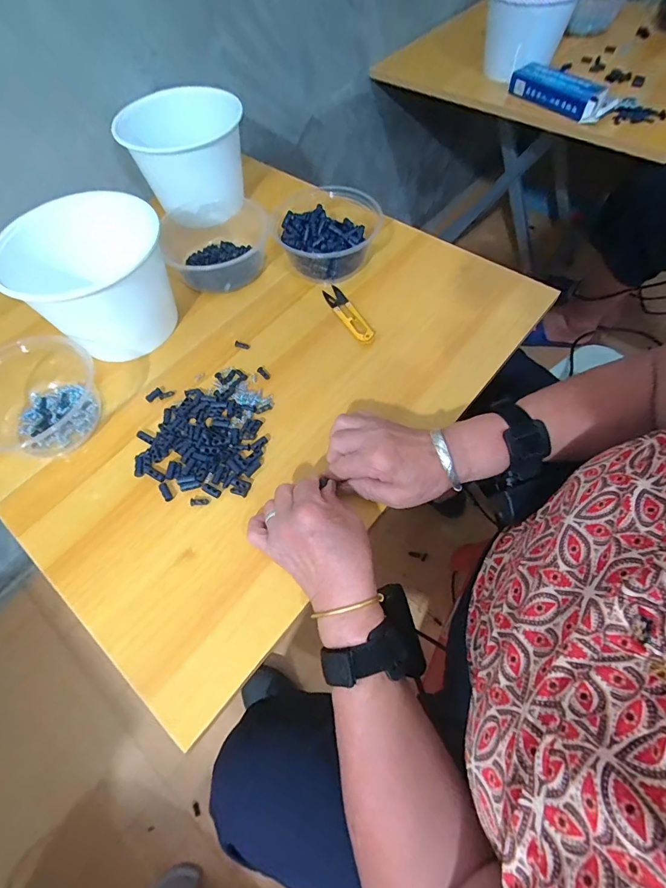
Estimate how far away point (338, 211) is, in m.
0.48
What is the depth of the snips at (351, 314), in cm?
47.2
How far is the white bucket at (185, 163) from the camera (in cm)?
53.0
